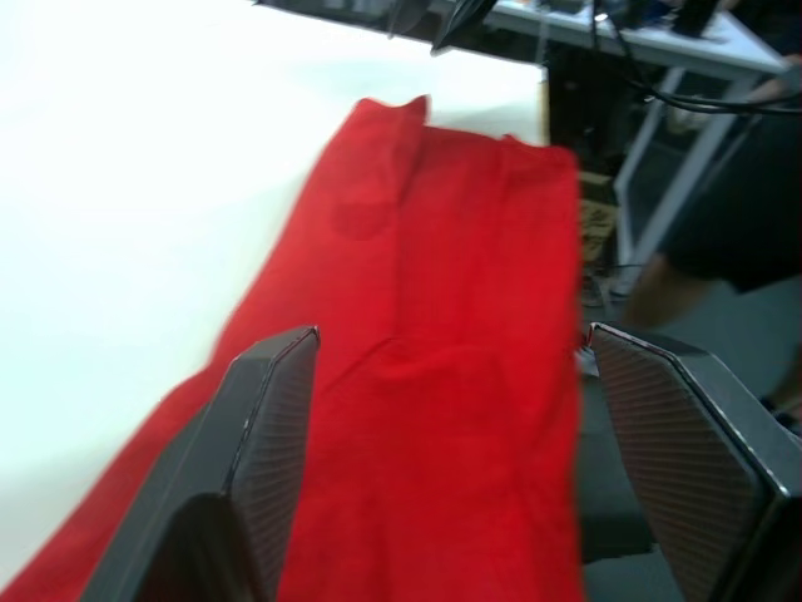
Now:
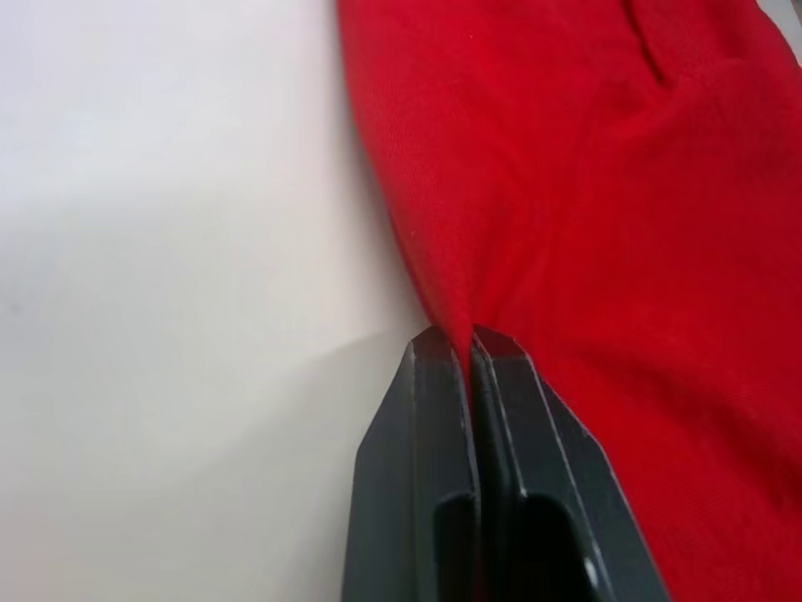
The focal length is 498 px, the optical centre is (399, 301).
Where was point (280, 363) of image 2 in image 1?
[113, 438]
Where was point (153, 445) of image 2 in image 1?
[34, 478]
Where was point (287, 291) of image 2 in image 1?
[127, 402]
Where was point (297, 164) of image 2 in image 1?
[150, 336]
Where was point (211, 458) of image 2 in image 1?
[63, 484]
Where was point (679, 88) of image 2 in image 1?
[409, 277]
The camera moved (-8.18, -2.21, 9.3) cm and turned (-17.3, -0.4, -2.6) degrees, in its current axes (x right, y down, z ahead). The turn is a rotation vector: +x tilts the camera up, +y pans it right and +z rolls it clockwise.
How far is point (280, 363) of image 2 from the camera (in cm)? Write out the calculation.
Match in image 1: (113, 438)
Lens distortion: small
Corrected for the turn = (113, 438) rotated by (17.3, 0.4, 2.6) degrees = (124, 272)
Disparity in x = 124 − 280 = -156 px
Pixels from centre = 124 − 399 = -275 px
Depth = (focal length × move right − pixels from centre × move ahead) ÷ disparity = (498 × (-8.18) − (-275) × 9.3) ÷ (-156) = (-4073.64 − (-2557.5)) ÷ (-156) = -1516.14 ÷ (-156) = 9.7 cm
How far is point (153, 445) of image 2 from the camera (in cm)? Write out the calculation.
Match in image 1: (34, 478)
Lens distortion: small
Corrected for the turn = (34, 478) rotated by (17.3, 0.4, 2.6) degrees = (54, 305)
Disparity in y = 305 − 445 = -140 px
Pixels from centre = 305 − 301 = 4 px
Depth = (focal length × move down − pixels from centre × move ahead) ÷ disparity = (498 × (-2.21) − 4 × 9.3) ÷ (-140) = (-1100.58 − 37.2) ÷ (-140) = -1137.78 ÷ (-140) = 8.1 cm
